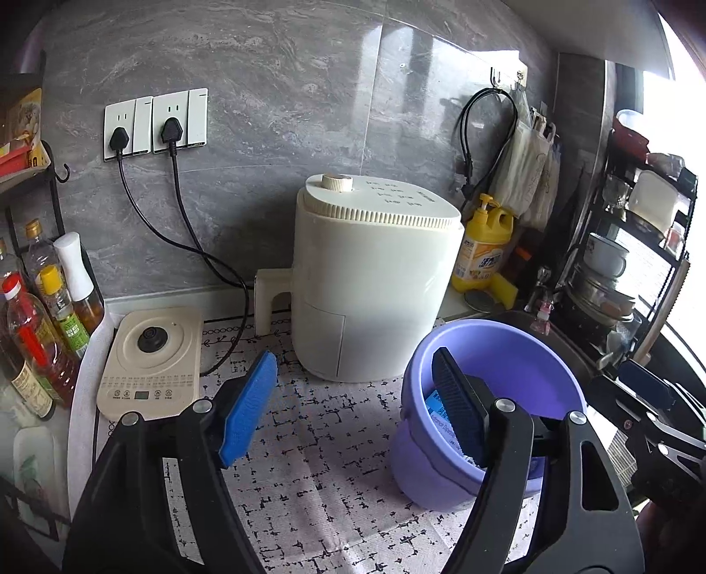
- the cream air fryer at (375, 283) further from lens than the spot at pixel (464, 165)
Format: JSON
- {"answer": false}
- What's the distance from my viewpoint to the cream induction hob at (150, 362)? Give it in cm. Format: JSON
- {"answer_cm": 31.0}
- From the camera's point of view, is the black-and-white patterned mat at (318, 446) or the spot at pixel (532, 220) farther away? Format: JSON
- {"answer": "spot at pixel (532, 220)"}
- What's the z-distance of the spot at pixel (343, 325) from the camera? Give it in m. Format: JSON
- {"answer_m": 0.313}
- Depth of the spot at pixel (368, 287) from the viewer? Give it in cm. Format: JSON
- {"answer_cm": 28.8}
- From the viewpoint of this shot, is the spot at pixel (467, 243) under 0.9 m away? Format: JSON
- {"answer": true}
